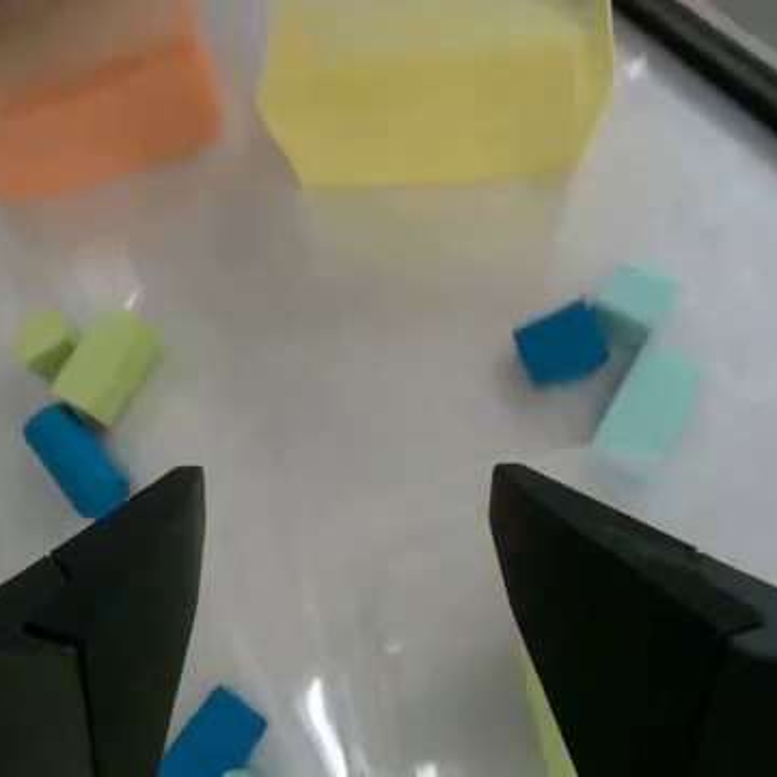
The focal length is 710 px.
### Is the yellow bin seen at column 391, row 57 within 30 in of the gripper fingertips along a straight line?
yep

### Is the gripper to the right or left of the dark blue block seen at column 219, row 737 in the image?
right

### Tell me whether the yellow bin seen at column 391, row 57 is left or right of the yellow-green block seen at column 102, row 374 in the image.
right

